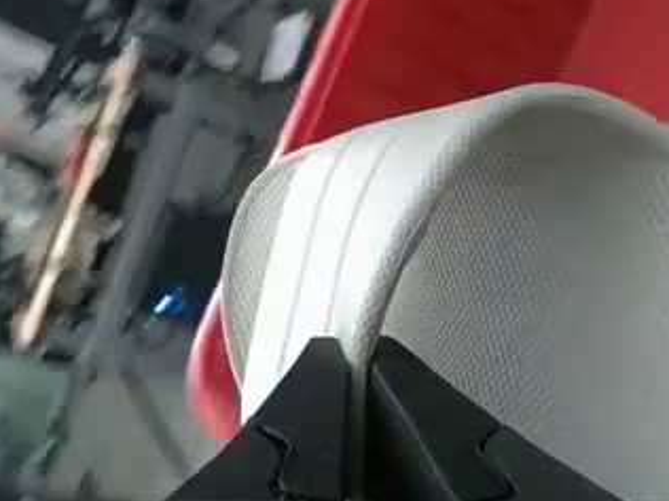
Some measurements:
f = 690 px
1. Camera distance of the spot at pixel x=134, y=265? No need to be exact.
roughly 2.8 m
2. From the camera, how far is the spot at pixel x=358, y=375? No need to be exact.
roughly 0.1 m
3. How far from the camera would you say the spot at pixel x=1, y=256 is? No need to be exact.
roughly 3.4 m
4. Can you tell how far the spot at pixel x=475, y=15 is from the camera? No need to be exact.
roughly 0.5 m
